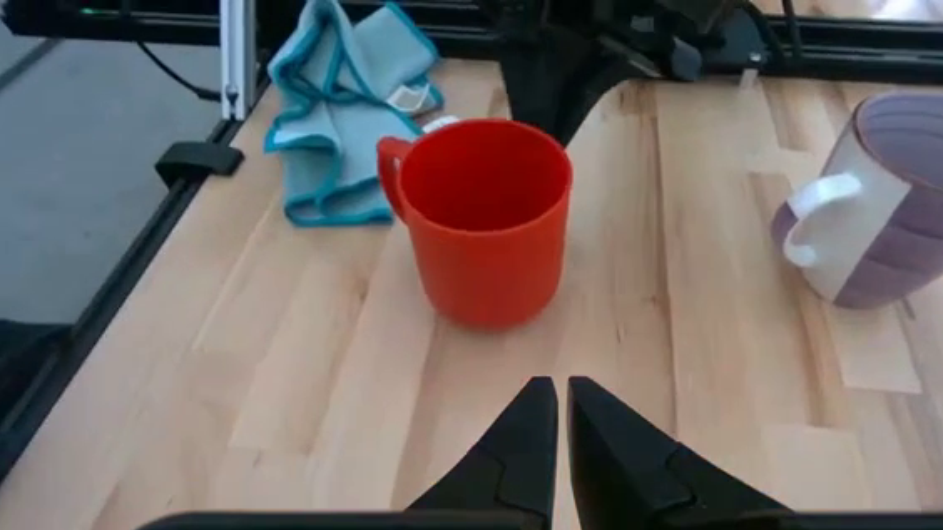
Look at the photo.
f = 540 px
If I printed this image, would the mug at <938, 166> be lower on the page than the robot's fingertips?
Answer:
No.
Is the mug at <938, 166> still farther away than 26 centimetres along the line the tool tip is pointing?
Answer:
No.
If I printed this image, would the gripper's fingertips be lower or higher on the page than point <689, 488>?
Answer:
In the image, the gripper's fingertips appear higher than point <689, 488>.
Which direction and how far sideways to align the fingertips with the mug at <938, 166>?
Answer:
The lateral offset of the mug at <938, 166> from the gripper fingertips is 211 millimetres to the right.
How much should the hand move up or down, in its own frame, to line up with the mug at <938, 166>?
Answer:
The up/down move of the end effector in its own frame that lines it up with the mug at <938, 166> is 25 millimetres up.
